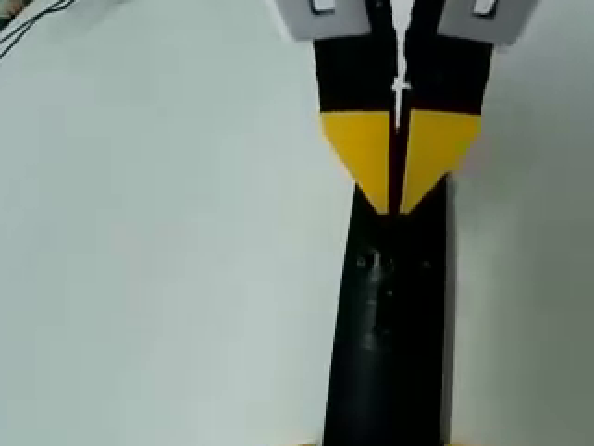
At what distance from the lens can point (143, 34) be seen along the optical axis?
1.042ft

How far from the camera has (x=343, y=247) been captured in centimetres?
15.8

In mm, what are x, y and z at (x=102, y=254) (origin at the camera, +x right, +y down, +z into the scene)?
(-105, 14, 190)

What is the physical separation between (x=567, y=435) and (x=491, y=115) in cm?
15.5

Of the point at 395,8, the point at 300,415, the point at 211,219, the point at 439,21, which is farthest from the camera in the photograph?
the point at 395,8

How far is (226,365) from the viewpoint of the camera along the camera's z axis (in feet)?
0.475

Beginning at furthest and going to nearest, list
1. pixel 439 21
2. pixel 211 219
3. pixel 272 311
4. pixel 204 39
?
pixel 204 39 > pixel 211 219 > pixel 272 311 > pixel 439 21

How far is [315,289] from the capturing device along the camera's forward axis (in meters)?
0.152

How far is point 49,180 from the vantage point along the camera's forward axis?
0.239 meters

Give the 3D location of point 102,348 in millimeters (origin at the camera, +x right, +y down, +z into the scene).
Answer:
(-95, 56, 162)

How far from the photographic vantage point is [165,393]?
14.5 centimetres

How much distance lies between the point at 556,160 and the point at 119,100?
0.285 meters

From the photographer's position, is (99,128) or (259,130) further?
(99,128)

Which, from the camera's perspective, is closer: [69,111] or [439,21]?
[439,21]

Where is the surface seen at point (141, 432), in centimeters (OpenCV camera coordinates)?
(-7.0, 8.3, 13.8)

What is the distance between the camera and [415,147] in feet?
0.368

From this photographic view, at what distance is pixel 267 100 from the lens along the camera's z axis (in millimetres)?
217

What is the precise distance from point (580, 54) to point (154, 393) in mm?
309

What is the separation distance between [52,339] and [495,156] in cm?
24.2

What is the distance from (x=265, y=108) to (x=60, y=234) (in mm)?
144

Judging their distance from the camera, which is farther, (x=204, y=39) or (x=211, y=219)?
(x=204, y=39)

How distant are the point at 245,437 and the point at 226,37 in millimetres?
260

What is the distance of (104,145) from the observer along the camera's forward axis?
0.238 meters
